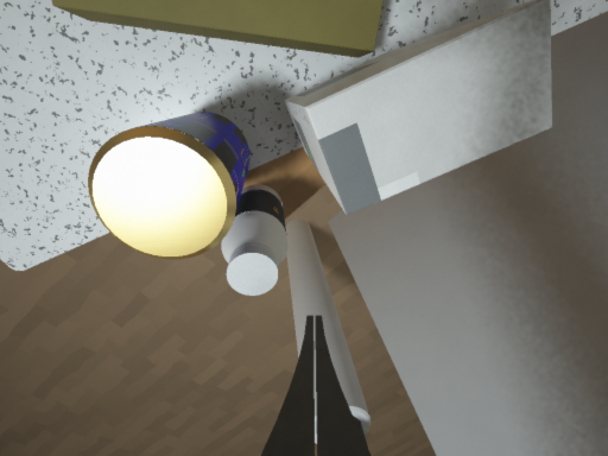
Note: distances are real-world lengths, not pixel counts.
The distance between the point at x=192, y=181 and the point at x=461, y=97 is 11.3 centimeters.
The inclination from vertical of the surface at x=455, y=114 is 90 deg.
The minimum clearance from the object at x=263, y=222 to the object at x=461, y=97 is 4.5 centimeters.
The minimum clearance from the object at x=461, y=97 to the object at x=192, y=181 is 4.1 centimeters.
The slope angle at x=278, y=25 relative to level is 0 deg.
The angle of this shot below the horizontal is 64 deg.
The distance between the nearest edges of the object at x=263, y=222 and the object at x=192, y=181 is 0.7 centimeters.
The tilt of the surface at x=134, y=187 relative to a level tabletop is 0 deg.
